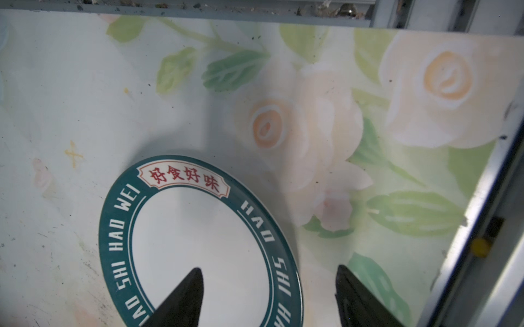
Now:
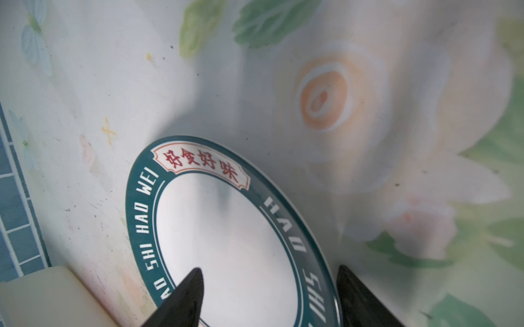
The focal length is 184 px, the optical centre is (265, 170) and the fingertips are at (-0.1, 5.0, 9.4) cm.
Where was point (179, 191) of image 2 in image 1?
[160, 204]
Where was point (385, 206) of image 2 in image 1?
[311, 198]
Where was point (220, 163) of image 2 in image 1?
[204, 177]
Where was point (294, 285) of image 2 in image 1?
[265, 271]
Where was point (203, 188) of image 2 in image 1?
[185, 199]
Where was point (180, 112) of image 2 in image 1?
[155, 137]
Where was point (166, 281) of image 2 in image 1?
[139, 299]
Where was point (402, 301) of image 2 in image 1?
[330, 264]
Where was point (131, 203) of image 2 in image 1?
[106, 220]
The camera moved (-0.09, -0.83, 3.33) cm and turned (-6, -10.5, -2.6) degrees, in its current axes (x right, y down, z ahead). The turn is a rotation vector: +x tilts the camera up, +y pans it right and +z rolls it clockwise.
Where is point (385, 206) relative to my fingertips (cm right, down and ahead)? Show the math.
Same point in image 1: (311, 198)
Lens distortion: small
With the camera's turn undone = (311, 198) rotated by (6, 10.5, 2.6) degrees = (347, 183)
Shift in x = 347 - 385 = -38 px
Pixels from centre = 347 - 265 = 82 px
Depth = (focal length * move right - pixels from centre * move ahead) / shift = (184 * (-0.09) - 82 * 3.33) / (-38) = (-16.56 - 273.06) / (-38) = -289.62 / (-38) = 7.6 cm
Right of the camera = (x - centre x) * depth / focal length = (385 - 265) * 7.6 / 184 = 5.0 cm
Down from the camera = (y - centre y) * depth / focal length = (206 - 170) * 7.6 / 184 = 1.5 cm
Offset = (right, down, depth) - fingertips = (5.0, 1.5, 7.6) - (-0.1, 5.0, 9.4) = (5.1, -3.5, -1.8) cm
Between the fingers? no
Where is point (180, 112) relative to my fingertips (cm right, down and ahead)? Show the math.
Same point in image 1: (155, 137)
Lens distortion: small
With the camera's turn undone = (155, 137) rotated by (6, 10.5, 2.6) degrees = (197, 116)
Shift in x = 197 - 180 = 17 px
Pixels from centre = 197 - 265 = -68 px
Depth = (focal length * move right - pixels from centre * move ahead) / shift = (184 * (-0.09) - (-68) * 3.33) / 17 = (-16.56 - (-226.44)) / 17 = 209.88 / 17 = 12.3 cm
Right of the camera ≈ -5.7 cm
Down from the camera ≈ -3.6 cm
Offset = (right, down, depth) - fingertips = (-5.7, -3.6, 12.3) - (-0.1, 5.0, 9.4) = (-5.6, -8.6, 2.9) cm
Between the fingers? no
